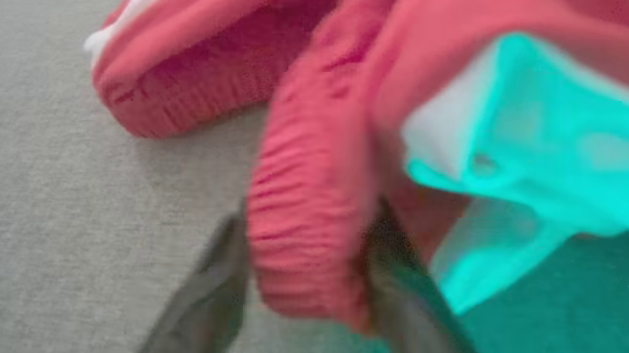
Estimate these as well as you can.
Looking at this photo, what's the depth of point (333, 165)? 8.2 centimeters
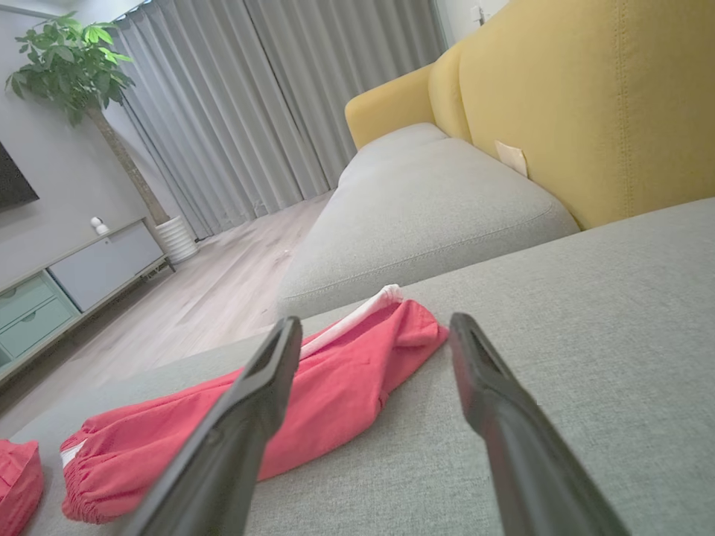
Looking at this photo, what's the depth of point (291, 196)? 388.6 centimeters
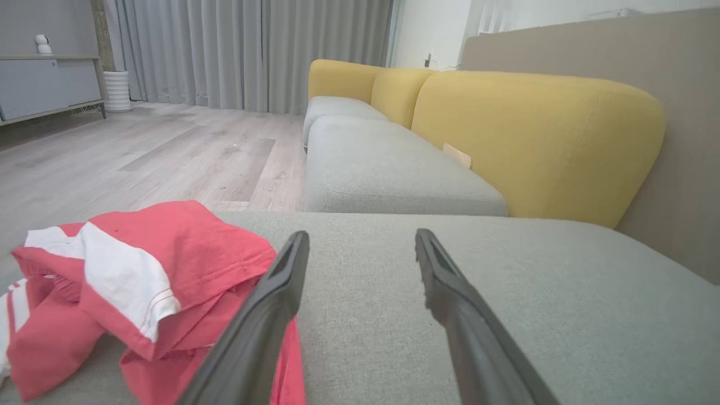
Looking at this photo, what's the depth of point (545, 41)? 109.2 centimeters
